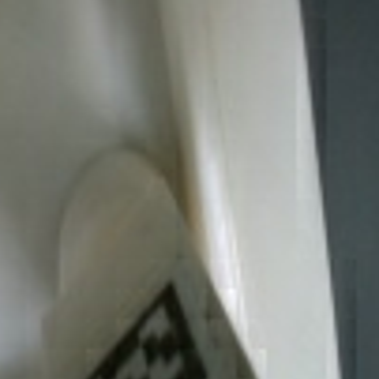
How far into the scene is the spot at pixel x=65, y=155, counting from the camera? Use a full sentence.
The distance from the camera to the spot at pixel x=65, y=155 is 6.0 in.
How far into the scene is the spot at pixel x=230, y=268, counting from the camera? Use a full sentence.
The distance from the camera to the spot at pixel x=230, y=268 is 5.4 in.
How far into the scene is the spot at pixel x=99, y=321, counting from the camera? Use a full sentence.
The distance from the camera to the spot at pixel x=99, y=321 is 4.3 in.
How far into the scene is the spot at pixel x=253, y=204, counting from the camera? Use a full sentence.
The distance from the camera to the spot at pixel x=253, y=204 is 5.4 in.
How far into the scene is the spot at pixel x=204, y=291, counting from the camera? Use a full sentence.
The distance from the camera to the spot at pixel x=204, y=291 is 3.9 in.
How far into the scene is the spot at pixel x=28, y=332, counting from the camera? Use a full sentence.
The distance from the camera to the spot at pixel x=28, y=332 is 6.2 in.
